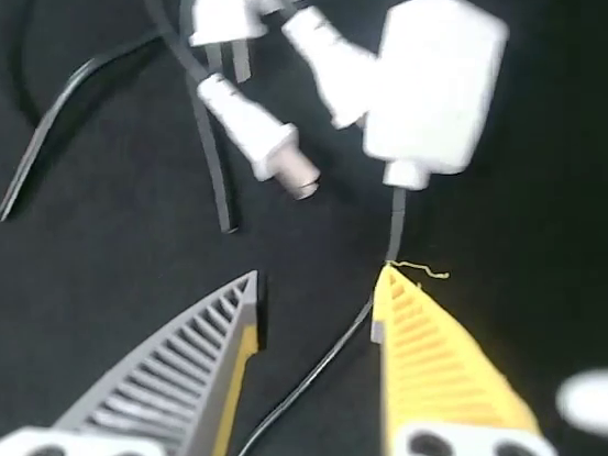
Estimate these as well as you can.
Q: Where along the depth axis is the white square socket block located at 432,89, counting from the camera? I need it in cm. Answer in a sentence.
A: The distance from the camera to the white square socket block located at 432,89 is 14.4 cm.
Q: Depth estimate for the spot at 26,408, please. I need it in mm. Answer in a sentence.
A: The range from the camera to the spot at 26,408 is 189 mm.
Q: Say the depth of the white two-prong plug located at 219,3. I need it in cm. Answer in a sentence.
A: The white two-prong plug located at 219,3 sits 16.7 cm from the camera.
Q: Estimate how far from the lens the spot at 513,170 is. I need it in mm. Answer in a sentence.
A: The camera sees the spot at 513,170 at a depth of 166 mm.
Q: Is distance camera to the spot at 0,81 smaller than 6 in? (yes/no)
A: no
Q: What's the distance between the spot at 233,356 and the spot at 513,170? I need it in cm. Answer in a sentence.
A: The distance from the spot at 233,356 to the spot at 513,170 is 11.3 cm.
